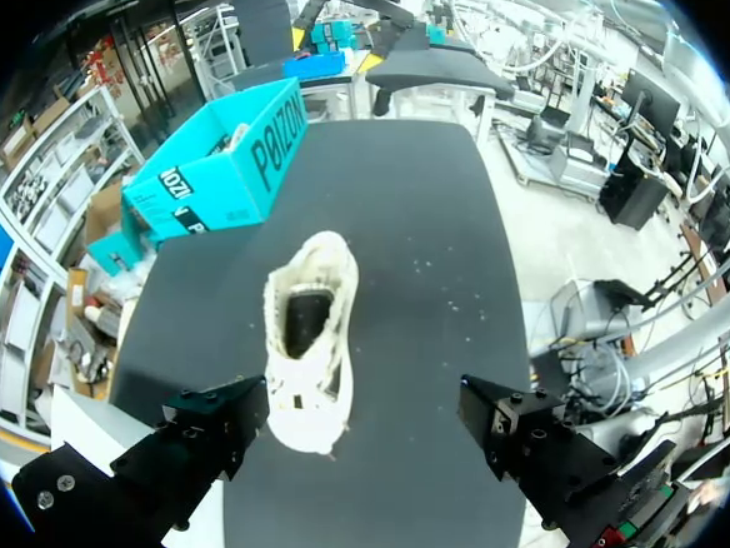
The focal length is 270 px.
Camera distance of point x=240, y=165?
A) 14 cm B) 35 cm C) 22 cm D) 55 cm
B)
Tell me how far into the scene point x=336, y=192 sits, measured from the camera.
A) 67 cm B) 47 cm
B)
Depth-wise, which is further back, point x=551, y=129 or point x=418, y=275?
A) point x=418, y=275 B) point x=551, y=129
B)
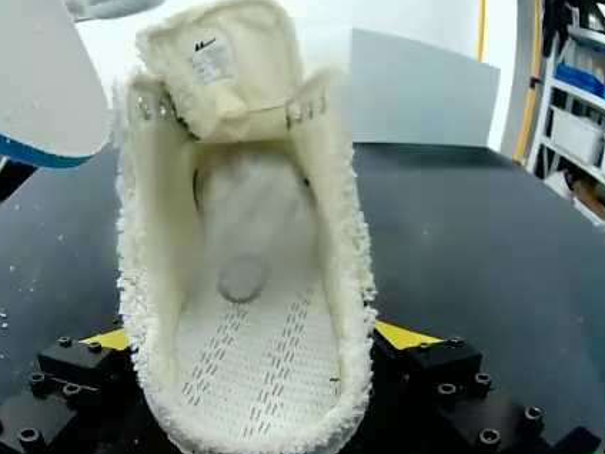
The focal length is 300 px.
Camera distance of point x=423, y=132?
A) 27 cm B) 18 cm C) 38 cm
C)
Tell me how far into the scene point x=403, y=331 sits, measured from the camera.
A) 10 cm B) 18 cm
A)
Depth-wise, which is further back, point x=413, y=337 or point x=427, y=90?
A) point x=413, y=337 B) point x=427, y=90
B)
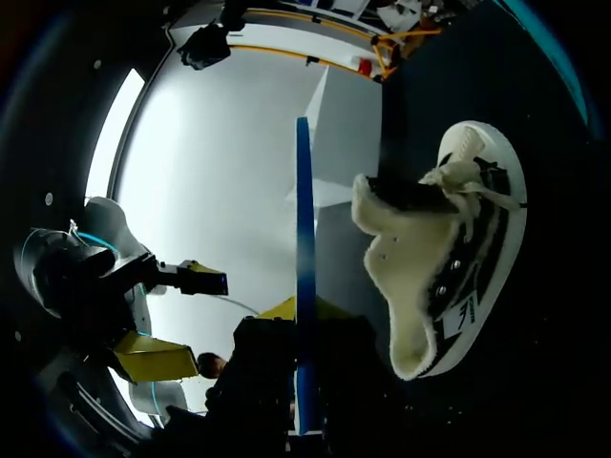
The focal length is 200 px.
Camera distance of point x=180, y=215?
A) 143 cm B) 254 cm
A)
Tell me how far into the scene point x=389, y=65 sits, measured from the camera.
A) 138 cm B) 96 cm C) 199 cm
A)
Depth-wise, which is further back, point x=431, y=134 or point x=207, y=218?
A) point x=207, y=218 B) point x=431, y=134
A)
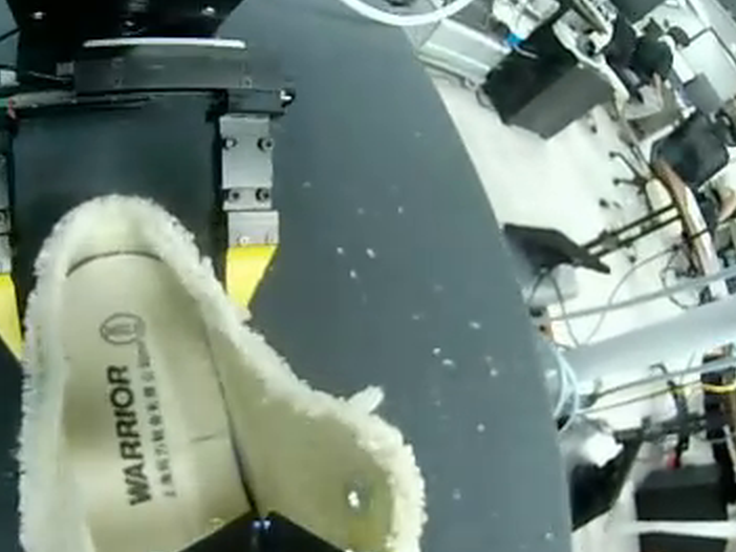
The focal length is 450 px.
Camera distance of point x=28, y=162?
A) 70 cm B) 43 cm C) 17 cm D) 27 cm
C)
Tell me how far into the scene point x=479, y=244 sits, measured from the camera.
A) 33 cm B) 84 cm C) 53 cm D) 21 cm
A)
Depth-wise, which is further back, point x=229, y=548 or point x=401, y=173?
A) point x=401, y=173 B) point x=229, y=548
A)
